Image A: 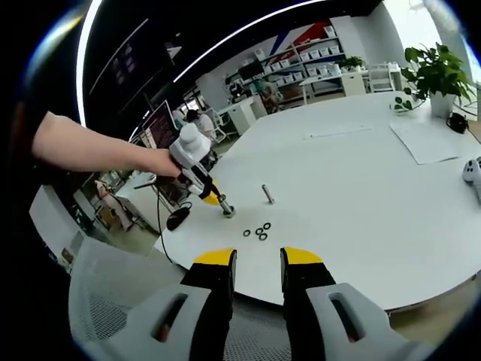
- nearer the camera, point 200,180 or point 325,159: point 200,180
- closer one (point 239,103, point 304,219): point 304,219
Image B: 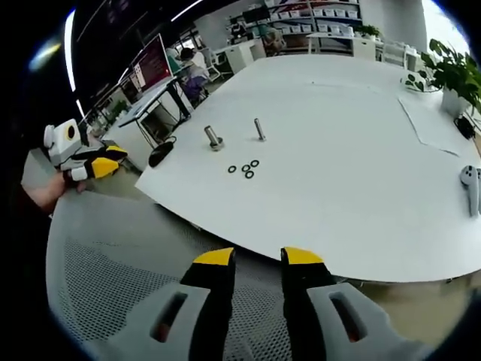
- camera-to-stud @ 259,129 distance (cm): 34.3
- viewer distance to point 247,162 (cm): 33.7
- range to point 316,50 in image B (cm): 336.6
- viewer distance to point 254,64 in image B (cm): 87.6
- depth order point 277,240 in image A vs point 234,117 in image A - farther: point 234,117 in image A
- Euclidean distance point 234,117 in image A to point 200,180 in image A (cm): 396.8
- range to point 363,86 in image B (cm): 39.6
